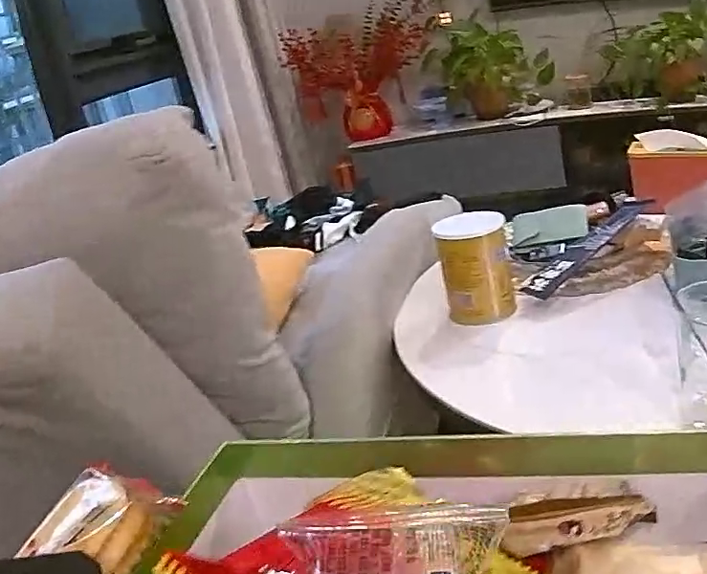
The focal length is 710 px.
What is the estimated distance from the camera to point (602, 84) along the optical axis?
7.045ft

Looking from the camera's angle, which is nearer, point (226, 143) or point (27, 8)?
point (27, 8)

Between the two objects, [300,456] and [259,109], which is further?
[259,109]

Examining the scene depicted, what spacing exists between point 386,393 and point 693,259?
379 mm

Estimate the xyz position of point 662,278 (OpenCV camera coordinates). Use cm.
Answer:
(38.3, -2.2, 83.3)

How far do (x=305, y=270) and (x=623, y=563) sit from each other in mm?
898

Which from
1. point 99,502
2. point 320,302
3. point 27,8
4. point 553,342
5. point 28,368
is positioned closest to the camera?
point 99,502

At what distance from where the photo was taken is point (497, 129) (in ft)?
7.15

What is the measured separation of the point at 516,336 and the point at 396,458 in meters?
0.47

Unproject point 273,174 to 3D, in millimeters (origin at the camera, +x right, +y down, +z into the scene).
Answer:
(-258, -366, 2270)

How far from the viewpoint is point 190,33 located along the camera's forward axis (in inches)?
83.00

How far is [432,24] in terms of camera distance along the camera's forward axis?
2235 mm

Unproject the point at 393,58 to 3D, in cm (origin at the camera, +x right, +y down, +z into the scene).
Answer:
(12.3, -76.6, 228.6)

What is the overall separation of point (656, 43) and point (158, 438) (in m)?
2.01

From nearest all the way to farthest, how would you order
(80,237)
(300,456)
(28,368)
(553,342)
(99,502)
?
(99,502) < (300,456) < (28,368) < (80,237) < (553,342)

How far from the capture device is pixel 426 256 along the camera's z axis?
1.05m

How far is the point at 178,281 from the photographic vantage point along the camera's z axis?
511 millimetres

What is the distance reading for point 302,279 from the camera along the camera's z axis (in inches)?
41.77

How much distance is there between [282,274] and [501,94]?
1386 millimetres

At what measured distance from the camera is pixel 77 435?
0.46m

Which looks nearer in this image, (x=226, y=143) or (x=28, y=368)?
(x=28, y=368)

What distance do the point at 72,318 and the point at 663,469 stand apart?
345 mm

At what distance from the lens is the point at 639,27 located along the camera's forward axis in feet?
6.79
